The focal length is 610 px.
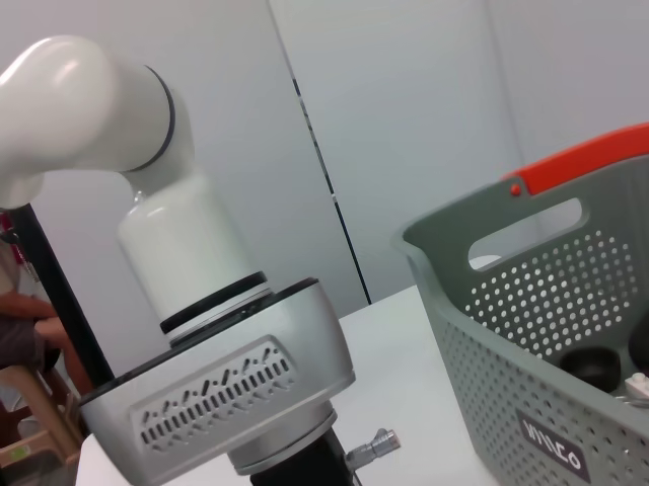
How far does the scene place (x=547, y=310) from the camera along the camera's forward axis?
51.7 cm

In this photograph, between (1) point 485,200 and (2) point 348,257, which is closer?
(1) point 485,200

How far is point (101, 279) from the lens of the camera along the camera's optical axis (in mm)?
837

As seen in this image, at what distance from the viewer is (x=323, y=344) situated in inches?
11.06

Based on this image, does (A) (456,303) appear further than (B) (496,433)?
Yes

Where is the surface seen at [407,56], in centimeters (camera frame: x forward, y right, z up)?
(83.3, 10.4, 25.8)

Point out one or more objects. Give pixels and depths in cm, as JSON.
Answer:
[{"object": "storage bin", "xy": [487, 354], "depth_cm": 35.4}, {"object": "black label", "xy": [553, 450], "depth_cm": 32.8}]

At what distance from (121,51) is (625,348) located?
26.28 inches

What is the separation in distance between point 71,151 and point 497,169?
69.8cm

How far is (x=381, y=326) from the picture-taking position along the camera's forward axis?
0.753 metres

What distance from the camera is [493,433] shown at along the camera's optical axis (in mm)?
405

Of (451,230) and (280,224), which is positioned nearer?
(451,230)

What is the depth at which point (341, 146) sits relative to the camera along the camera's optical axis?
0.863m

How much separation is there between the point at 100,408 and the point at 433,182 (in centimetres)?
68.5

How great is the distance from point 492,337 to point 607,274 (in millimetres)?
241

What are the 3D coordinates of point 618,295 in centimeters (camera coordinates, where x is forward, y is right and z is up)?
(53.2, 24.7, -4.1)

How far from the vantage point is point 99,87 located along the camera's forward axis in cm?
28.8

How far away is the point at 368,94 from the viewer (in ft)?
2.776
